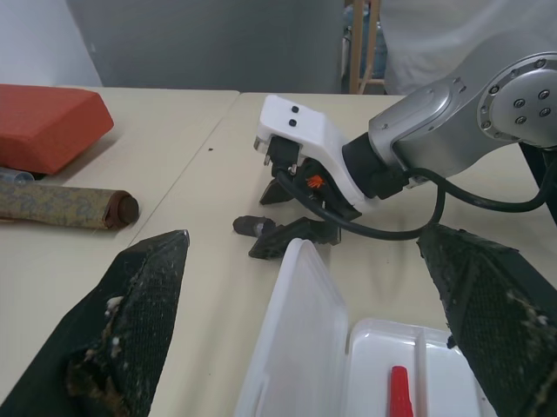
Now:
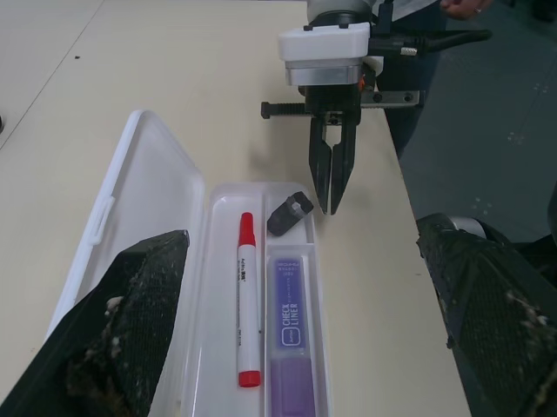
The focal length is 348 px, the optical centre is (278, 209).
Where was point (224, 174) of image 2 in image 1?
[364, 300]
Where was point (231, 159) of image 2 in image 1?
[371, 281]
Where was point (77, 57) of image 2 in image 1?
[210, 149]
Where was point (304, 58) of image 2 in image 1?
moved
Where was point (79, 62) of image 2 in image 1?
[213, 155]
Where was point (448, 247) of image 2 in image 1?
on the gripper
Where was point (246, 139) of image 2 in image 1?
[388, 256]
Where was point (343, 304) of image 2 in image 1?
out of view
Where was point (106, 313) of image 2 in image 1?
on the gripper
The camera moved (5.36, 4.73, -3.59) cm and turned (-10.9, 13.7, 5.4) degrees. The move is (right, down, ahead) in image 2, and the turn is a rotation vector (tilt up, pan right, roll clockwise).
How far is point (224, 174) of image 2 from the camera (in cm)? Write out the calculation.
Match in image 1: (364, 300)
Lens distortion: small
With the camera's turn undone = (364, 300) rotated by (10.9, -13.7, -5.4) degrees = (282, 226)
Shift in x = 282 - 224 = 58 px
Pixels from centre = 282 - 278 = 4 px
Depth = (focal length · move right - pixels from centre · move ahead) / shift = (348 · 5.36 - 4 · (-3.59)) / 58 = (1865.28 - (-14.36)) / 58 = 1879.64 / 58 = 32.4 cm
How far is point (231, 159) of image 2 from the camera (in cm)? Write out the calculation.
Match in image 1: (371, 281)
Lens distortion: small
With the camera's turn undone = (371, 281) rotated by (10.9, -13.7, -5.4) degrees = (288, 208)
Shift in x = 288 - 231 = 57 px
Pixels from centre = 288 - 278 = 10 px
Depth = (focal length · move right - pixels from centre · move ahead) / shift = (348 · 5.36 - 10 · (-3.59)) / 57 = (1865.28 - (-35.9)) / 57 = 1901.18 / 57 = 33.4 cm
